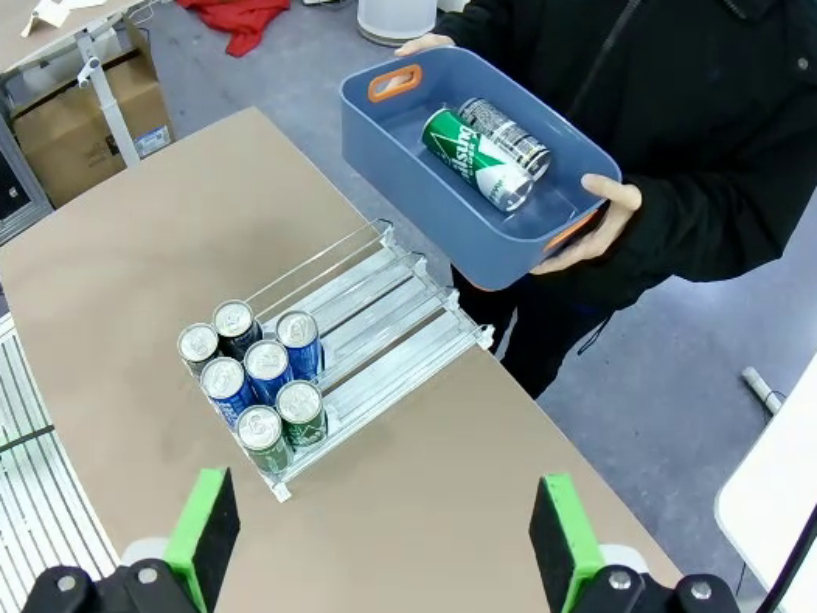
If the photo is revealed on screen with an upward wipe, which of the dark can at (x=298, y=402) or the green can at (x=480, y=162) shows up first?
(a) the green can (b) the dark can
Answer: (b) the dark can
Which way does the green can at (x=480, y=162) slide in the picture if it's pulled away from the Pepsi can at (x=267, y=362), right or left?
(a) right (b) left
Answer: (a) right
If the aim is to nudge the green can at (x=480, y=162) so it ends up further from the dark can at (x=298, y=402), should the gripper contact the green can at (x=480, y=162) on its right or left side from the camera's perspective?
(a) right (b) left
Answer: (b) left
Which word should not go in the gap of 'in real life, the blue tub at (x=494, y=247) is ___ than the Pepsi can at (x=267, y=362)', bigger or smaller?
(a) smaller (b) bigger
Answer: (a) smaller
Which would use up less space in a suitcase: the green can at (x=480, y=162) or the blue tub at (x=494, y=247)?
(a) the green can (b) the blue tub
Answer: (a) the green can
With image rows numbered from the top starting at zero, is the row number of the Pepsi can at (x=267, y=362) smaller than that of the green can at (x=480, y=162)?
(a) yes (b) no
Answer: (b) no
